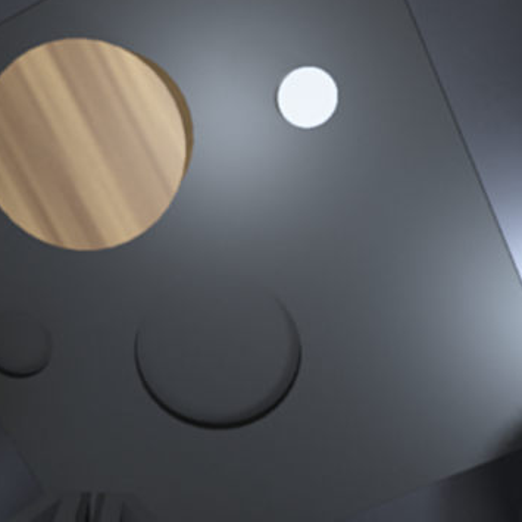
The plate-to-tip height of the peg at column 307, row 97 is 1.8cm.
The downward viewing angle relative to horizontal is 76°.
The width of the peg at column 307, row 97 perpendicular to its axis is 1.3cm.
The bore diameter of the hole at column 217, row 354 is 4.5cm.
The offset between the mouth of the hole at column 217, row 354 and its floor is 0.4cm.
